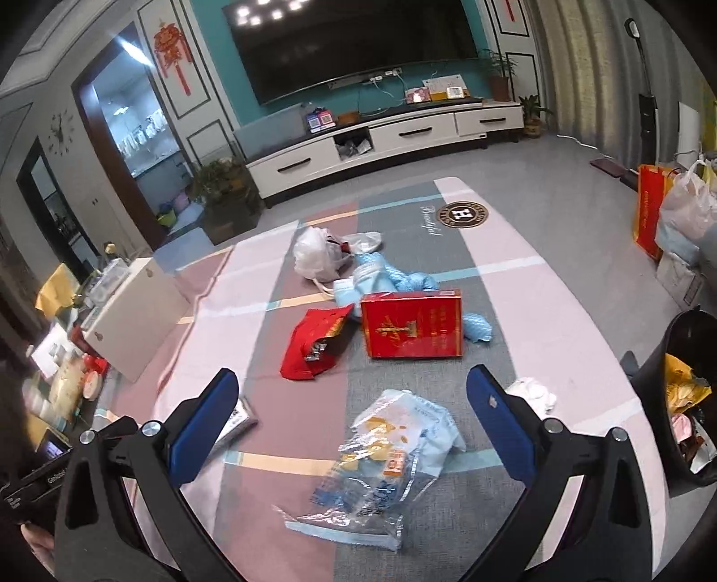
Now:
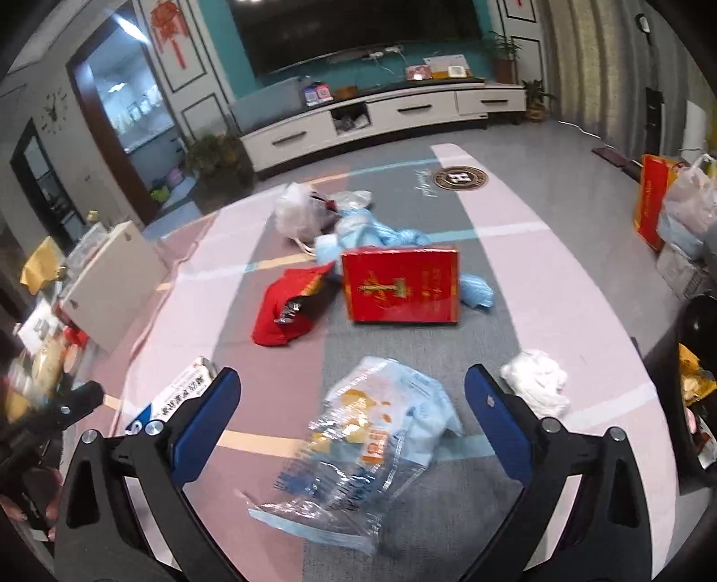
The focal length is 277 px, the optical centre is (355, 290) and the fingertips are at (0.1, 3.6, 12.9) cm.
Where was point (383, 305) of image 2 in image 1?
[398, 344]
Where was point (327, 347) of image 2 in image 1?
[349, 381]
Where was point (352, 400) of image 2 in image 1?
[374, 426]
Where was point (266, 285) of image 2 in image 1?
[293, 326]
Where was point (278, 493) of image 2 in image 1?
[312, 506]
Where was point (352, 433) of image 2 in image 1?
[375, 452]
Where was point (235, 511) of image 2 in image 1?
[273, 524]
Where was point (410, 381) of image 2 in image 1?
[422, 409]
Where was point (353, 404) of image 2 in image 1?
[376, 429]
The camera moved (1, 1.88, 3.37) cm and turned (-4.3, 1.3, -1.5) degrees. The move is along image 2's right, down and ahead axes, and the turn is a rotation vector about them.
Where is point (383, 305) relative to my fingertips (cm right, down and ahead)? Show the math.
In image 1: (398, 344)
Lens distortion: small
With the camera's turn undone = (398, 344) rotated by (4.3, -1.3, 1.5) degrees = (390, 324)
Parallax in y = 324 - 305 = 19 px
Pixels from centre = 324 - 290 = 34 px
Depth = (focal length · move down - pixels from centre · move ahead) / parallax = (277 · 1.88 - 34 · 3.37) / 19 = (520.76 - 114.58) / 19 = 406.18 / 19 = 21.4 cm
Right of the camera = (x - centre x) · depth / focal length = (383 - 355) · 21.4 / 277 = 2.2 cm
Down from the camera = (y - centre y) · depth / focal length = (305 - 290) · 21.4 / 277 = 1.2 cm
Offset = (right, down, depth) - fingertips = (2.2, 1.2, 21.4) - (0.1, 3.6, 12.9) = (2.1, -2.4, 8.5) cm
Between the fingers? no
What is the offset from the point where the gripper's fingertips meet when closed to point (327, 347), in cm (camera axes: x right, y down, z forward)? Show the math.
In image 1: (349, 381)
Lens distortion: small
With the camera's turn undone = (349, 381) rotated by (4.3, -1.3, 1.5) degrees = (341, 358)
Parallax in x = 341 - 327 = 14 px
Pixels from centre = 341 - 355 = -14 px
Depth = (focal length · move right - pixels from centre · move ahead) / parallax = (277 · 1 - (-14) · 3.37) / 14 = (277 - (-47.18)) / 14 = 324.18 / 14 = 23.2 cm
Right of the camera = (x - centre x) · depth / focal length = (327 - 355) · 23.2 / 277 = -2.3 cm
Down from the camera = (y - centre y) · depth / focal length = (347 - 290) · 23.2 / 277 = 4.8 cm
Offset = (right, down, depth) - fingertips = (-2.3, 4.8, 23.2) - (0.1, 3.6, 12.9) = (-2.4, 1.2, 10.3) cm
Between the fingers? no
